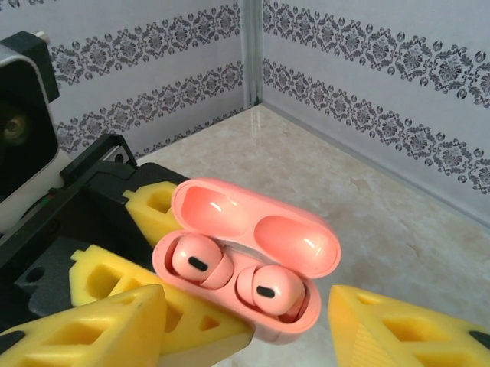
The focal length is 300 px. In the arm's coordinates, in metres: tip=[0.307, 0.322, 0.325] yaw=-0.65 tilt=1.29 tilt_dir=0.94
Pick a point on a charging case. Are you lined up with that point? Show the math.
Charging case: at (295, 321)
Where the gripper would land if lowered vertically: (247, 303)
Offset right in the picture: about 0.015 m
Offset up in the picture: about -0.002 m
Picture right, in the arm's axes = (cos(yaw), sin(yaw)) = (cos(-0.65), sin(-0.65)) = (0.796, -0.605)
Picture up, in the arm's axes = (-sin(yaw), cos(yaw)) = (0.605, 0.796)
Move = offset right * picture right + offset up * picture up = 0.015 * (0.796, -0.605) + (-0.002) * (0.605, 0.796) = (0.011, -0.011) m
Goal = tip + move = (0.307, 0.322) + (0.011, -0.011) = (0.318, 0.311) m
Distance to move = sqrt(0.011^2 + (-0.011)^2) = 0.016 m
Lined up (within 0.02 m)? 0.016 < 0.02, so yes
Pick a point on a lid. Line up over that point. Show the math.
Lid: at (256, 222)
Where the gripper would land if lowered vertically: (247, 303)
Offset right in the picture: about 0.004 m
Offset up in the picture: about 0.022 m
Picture right, in the arm's axes = (cos(yaw), sin(yaw)) = (cos(-0.65), sin(-0.65)) = (0.796, -0.605)
Picture up, in the arm's axes = (-sin(yaw), cos(yaw)) = (0.605, 0.796)
Move = offset right * picture right + offset up * picture up = 0.004 * (0.796, -0.605) + 0.022 * (0.605, 0.796) = (0.016, 0.015) m
Goal = tip + move = (0.307, 0.322) + (0.016, 0.015) = (0.323, 0.337) m
Distance to move = sqrt(0.016^2 + 0.015^2) = 0.022 m
Already lined up (within 0.02 m)? 0.022 >= 0.02, so no
